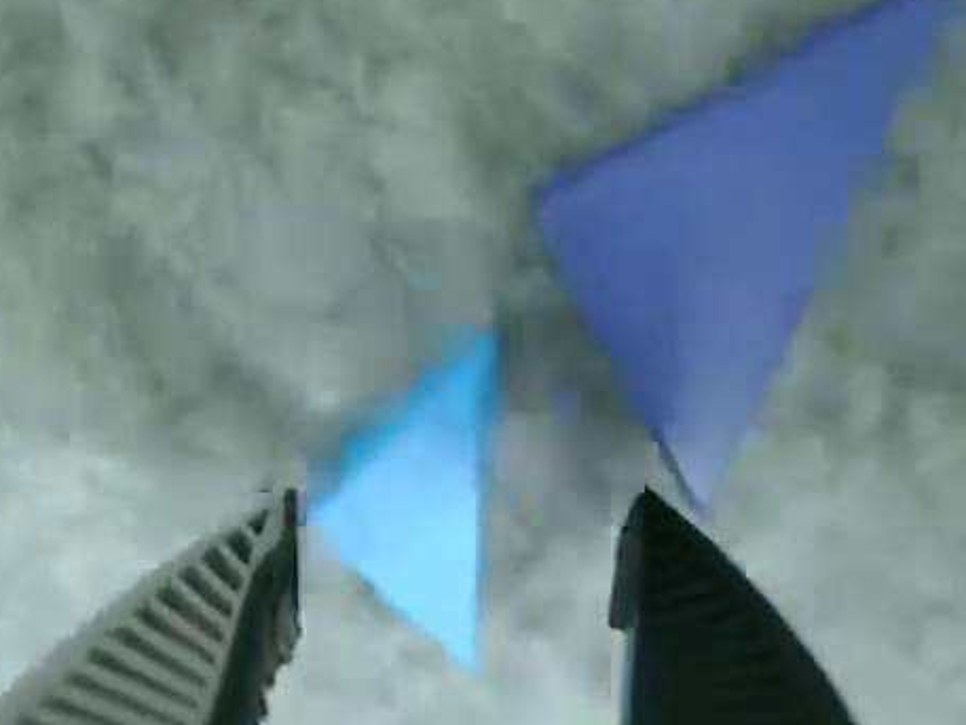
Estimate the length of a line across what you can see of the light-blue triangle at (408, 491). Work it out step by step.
Physical size ≈ 2.3 cm
Edge pixels: (309, 484), (480, 497)
Size in the image = √((480 - 309)² + (497 - 484)²) = 171 px
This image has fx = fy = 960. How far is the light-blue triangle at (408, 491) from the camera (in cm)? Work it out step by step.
Distance from the camera = focal length · physical size / size in the image = 960 · 2.3 / 171 = 12.9 cm
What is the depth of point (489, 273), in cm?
11.7
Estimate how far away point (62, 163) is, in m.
0.107
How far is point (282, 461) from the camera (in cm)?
12.5
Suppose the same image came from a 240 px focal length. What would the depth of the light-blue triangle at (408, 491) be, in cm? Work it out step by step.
Distance from the camera = focal length · physical size / size in the image = 240 · 2.3 / 171 = 3.2 cm
